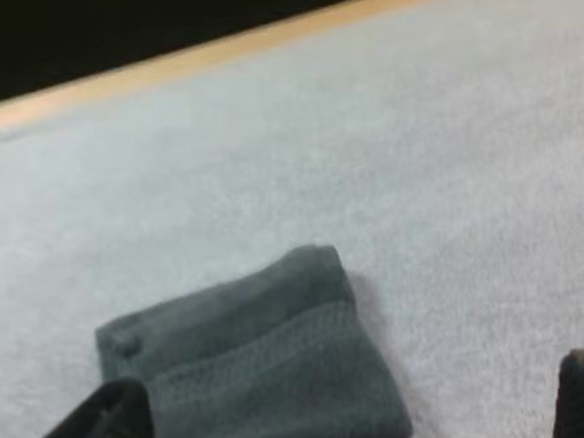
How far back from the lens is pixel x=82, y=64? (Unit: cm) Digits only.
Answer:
98.0
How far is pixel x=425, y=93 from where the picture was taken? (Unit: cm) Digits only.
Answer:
55.5
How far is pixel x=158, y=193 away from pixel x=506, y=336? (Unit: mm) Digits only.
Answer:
259
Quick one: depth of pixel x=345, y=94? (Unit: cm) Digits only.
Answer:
57.5
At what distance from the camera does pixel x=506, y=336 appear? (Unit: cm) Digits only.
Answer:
40.5
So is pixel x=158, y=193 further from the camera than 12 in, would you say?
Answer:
yes
